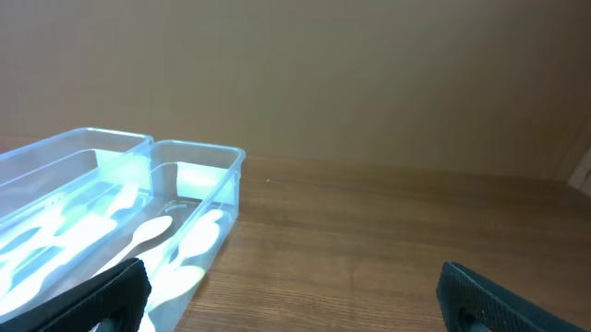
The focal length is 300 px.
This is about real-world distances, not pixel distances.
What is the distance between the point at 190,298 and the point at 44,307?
273 mm

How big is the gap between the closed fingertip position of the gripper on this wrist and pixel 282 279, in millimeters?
261

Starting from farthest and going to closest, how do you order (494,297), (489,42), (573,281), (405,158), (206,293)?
(405,158) > (489,42) > (573,281) > (206,293) > (494,297)

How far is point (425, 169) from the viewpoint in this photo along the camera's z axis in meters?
0.632

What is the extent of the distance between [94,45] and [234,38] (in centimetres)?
27.0

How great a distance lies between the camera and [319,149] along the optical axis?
62.8cm

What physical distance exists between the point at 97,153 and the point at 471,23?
2.120 feet

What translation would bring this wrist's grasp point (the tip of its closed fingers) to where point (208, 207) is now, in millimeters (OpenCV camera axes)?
(-92, 11, 232)

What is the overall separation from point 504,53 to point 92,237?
0.693 metres

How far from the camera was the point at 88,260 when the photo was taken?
0.340 meters

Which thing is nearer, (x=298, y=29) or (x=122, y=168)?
(x=122, y=168)

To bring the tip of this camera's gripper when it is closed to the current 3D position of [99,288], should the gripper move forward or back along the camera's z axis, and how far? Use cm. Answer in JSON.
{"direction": "back", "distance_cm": 2.3}

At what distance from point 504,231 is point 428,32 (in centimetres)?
34.8

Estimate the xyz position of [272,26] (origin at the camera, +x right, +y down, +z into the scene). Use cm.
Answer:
(-3.5, -24.5, 52.6)

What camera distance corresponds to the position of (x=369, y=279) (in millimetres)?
346

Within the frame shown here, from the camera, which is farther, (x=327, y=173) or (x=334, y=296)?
(x=327, y=173)

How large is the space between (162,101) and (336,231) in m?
0.431

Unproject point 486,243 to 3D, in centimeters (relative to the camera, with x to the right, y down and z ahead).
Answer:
(27.4, 11.1, 42.1)

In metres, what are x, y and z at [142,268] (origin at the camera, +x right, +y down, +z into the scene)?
(-0.046, 0.032, 0.092)

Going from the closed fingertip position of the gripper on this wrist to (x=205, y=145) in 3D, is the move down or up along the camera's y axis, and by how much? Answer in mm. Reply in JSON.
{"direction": "up", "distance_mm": 62}

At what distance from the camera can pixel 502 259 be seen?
15.39 inches

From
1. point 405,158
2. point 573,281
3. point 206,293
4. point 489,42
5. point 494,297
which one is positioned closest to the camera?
point 494,297

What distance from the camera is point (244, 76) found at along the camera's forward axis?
569 millimetres

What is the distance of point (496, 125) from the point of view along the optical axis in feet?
1.907

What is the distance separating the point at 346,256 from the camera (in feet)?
1.242

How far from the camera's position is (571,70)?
52.7cm

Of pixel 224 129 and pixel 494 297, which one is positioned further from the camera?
pixel 224 129
